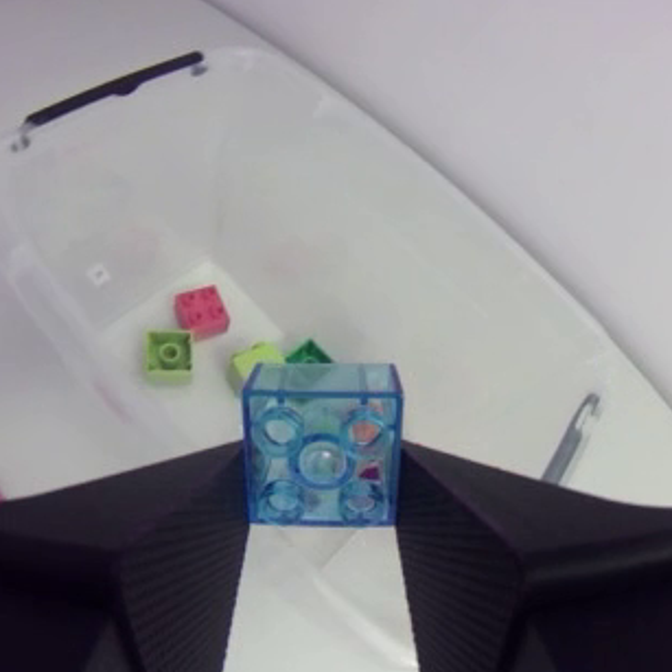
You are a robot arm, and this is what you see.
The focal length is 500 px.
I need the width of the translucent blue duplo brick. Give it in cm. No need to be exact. 3
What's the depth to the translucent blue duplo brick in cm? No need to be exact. 9
